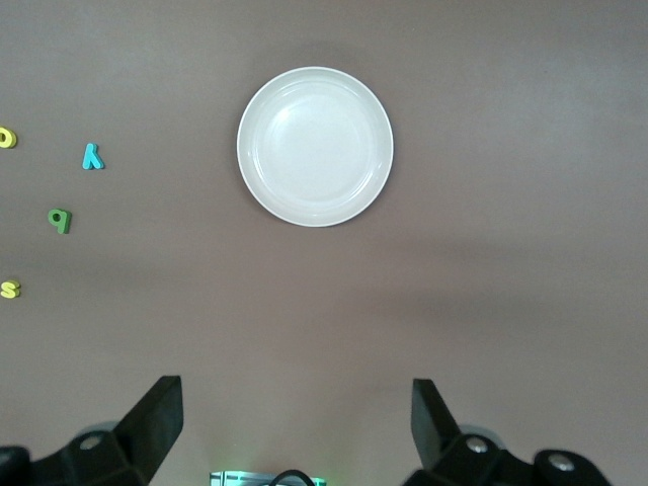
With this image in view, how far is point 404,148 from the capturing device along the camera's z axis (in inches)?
20.42

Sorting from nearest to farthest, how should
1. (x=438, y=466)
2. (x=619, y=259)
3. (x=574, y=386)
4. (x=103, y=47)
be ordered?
(x=438, y=466) → (x=103, y=47) → (x=619, y=259) → (x=574, y=386)

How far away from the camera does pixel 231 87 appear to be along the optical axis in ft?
1.630

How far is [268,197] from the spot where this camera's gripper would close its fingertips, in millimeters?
382

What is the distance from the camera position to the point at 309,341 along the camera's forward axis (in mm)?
586

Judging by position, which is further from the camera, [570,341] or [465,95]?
[570,341]

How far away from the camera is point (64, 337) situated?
578 mm

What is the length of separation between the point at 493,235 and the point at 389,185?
16.6 centimetres

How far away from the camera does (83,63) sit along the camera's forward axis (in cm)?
48.5

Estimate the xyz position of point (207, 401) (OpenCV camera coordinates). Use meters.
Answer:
(-0.187, 0.245, 0.609)

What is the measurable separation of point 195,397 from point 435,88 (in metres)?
0.567

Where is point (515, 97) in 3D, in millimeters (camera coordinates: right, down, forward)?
(246, -191, 505)

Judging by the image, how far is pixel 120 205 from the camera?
0.531 metres

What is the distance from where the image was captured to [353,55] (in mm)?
490

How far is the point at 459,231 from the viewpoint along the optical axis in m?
0.548

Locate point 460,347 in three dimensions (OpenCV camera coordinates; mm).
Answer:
(203, 157, 592)

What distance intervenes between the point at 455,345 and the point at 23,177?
2.134 feet

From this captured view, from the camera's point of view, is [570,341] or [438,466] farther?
[570,341]

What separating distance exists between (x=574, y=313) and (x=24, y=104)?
811 millimetres

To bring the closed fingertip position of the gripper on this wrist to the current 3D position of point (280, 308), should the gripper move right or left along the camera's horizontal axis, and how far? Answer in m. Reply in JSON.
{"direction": "left", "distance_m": 0.056}

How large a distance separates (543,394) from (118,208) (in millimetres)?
694

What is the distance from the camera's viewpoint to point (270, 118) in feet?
1.645

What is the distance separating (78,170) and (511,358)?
0.679 metres

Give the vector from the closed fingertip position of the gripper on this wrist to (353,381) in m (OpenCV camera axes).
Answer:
(0.053, 0.151, 0.440)

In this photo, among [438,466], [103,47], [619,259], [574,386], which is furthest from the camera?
[574,386]

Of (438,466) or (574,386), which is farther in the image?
(574,386)

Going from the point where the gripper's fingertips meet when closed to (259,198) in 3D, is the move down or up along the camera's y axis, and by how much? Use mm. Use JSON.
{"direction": "up", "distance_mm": 120}
